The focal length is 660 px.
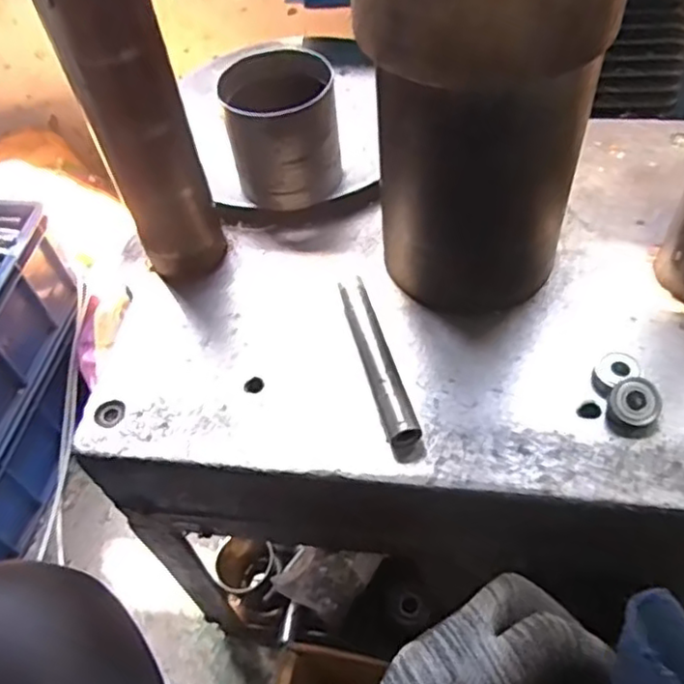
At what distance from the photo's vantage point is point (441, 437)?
423 millimetres

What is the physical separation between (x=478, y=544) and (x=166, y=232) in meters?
0.322

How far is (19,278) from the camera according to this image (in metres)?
0.795

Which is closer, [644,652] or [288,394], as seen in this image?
[644,652]

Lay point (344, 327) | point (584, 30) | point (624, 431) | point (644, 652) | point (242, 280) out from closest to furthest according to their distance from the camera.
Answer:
1. point (644, 652)
2. point (584, 30)
3. point (624, 431)
4. point (344, 327)
5. point (242, 280)

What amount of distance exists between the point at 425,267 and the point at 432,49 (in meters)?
0.171

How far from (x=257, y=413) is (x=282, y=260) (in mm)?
137

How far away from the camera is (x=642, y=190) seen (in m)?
0.546

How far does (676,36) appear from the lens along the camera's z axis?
2.147 feet

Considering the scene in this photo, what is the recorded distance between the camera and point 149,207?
1.532ft

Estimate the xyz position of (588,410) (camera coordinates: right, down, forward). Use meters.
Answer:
(0.160, 0.044, 0.427)

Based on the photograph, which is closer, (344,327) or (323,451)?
(323,451)

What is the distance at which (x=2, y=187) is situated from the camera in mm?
967

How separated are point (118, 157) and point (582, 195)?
360mm

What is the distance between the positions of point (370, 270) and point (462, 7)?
23.1 cm

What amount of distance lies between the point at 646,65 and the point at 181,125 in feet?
1.567

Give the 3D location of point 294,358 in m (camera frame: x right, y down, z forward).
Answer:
(-0.034, 0.012, 0.467)

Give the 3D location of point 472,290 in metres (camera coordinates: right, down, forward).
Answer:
(0.093, -0.037, 0.467)

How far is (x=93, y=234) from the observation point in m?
0.999

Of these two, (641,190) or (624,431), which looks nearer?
(624,431)

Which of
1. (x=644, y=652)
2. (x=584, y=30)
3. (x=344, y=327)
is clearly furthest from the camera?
(x=344, y=327)

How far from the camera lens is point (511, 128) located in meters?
0.359

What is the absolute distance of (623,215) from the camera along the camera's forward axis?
528mm
